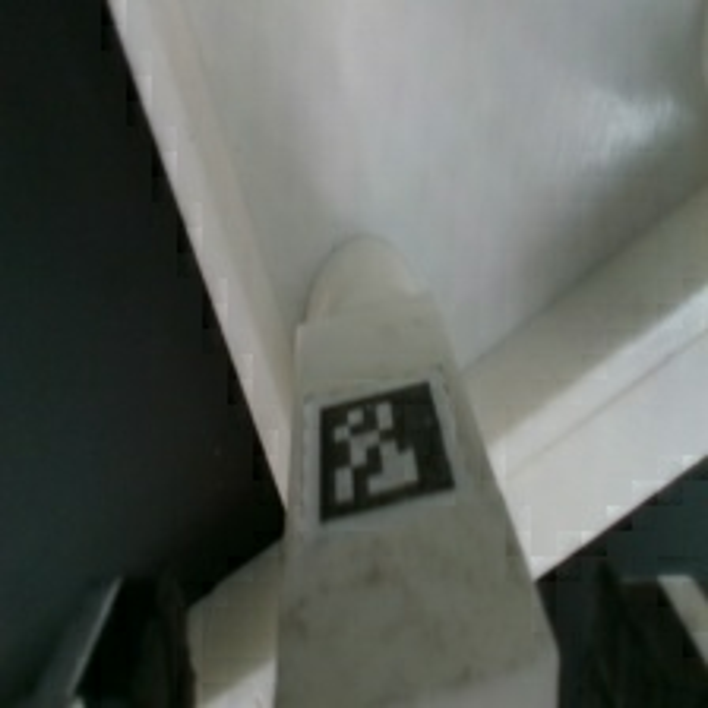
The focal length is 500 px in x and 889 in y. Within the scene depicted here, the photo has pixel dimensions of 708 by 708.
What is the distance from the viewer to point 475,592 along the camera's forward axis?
6.3 centimetres

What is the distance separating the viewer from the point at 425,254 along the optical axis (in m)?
0.139

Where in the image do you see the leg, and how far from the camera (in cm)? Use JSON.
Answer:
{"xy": [387, 444], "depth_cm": 8.2}

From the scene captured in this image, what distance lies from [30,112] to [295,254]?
0.068 metres

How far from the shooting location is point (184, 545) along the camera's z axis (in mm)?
154

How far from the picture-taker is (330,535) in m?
0.072

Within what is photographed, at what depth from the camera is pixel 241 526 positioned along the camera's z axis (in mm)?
155

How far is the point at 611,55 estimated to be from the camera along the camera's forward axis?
0.131 metres

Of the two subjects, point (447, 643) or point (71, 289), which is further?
point (71, 289)

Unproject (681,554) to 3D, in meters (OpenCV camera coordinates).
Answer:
(0.110, 0.040, 0.171)

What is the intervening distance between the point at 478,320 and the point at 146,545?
107mm

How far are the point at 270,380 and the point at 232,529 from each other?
0.168ft

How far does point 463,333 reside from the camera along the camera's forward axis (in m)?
0.145

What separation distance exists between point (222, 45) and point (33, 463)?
0.088 metres

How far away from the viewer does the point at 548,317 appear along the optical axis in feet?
0.464

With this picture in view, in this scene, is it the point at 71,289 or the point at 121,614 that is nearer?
the point at 121,614

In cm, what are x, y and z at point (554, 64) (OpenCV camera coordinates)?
(5.1, -4.2, 13.0)

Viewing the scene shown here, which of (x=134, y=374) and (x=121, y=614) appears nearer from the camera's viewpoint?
(x=121, y=614)

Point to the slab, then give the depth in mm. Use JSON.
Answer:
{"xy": [475, 159], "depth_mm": 134}
